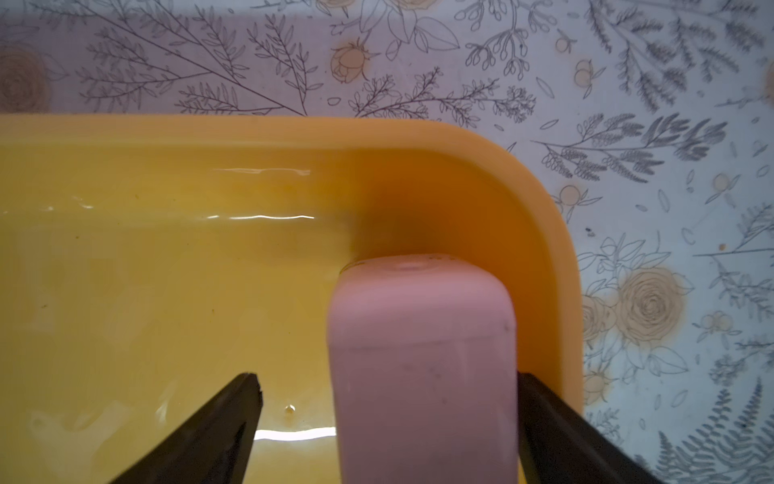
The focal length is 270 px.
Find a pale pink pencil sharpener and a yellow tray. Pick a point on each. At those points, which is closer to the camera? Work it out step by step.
Pale pink pencil sharpener: at (423, 321), depth ~ 7.0 cm
Yellow tray: at (181, 230), depth ~ 14.3 cm
Compare the depths: 7.0 < 14.3
Answer: pale pink pencil sharpener
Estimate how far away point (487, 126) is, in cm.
14.9
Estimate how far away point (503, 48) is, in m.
0.147
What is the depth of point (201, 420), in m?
0.073
